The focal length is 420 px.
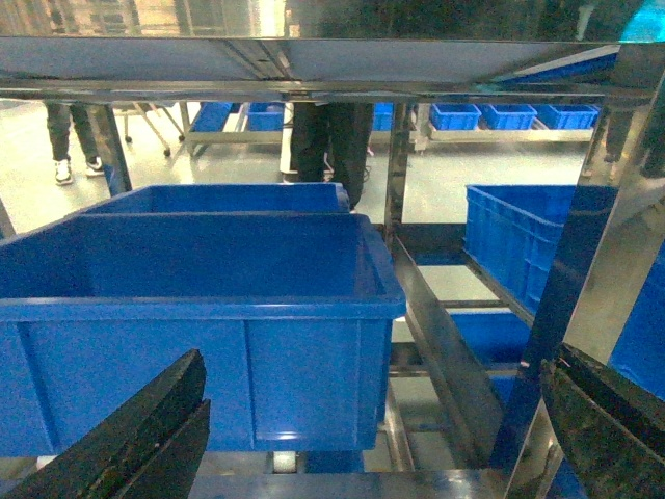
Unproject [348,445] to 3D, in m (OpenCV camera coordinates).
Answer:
(0.006, 0.180, 0.406)

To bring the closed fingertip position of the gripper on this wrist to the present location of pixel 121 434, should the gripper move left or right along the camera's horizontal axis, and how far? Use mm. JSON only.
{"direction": "left", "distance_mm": 47}

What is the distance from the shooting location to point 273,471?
0.412m

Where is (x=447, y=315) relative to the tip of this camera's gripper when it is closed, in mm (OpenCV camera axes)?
(142, 57, 508)

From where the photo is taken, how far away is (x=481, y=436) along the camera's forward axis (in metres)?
0.459

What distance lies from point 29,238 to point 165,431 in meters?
0.604

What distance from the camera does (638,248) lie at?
0.781 feet

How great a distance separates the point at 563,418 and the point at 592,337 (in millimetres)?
210

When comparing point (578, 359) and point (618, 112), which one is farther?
point (618, 112)

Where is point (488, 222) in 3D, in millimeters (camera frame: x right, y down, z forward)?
(306, -78, 882)

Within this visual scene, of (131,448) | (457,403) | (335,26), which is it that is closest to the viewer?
(131,448)

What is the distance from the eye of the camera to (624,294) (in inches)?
10.04

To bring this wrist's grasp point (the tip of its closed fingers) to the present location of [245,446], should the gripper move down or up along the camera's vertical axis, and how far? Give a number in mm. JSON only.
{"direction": "down", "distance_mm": 157}

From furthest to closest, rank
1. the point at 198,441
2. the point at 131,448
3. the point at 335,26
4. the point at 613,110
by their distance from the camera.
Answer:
the point at 613,110 → the point at 335,26 → the point at 198,441 → the point at 131,448

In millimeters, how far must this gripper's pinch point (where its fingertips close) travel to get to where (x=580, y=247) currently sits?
201

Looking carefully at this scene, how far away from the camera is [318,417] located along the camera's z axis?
0.396 metres

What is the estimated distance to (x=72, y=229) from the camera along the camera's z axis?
640 mm

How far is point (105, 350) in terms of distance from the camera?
36.5 cm

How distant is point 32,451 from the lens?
0.403m

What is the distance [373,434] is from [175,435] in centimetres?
34.9

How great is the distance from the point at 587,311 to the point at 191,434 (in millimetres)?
248

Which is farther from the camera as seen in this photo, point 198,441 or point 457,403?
point 457,403

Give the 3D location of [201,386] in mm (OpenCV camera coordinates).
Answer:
(-34, 30, 100)

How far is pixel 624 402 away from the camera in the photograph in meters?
0.079

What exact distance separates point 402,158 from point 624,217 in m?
0.741

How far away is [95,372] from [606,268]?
0.407 m
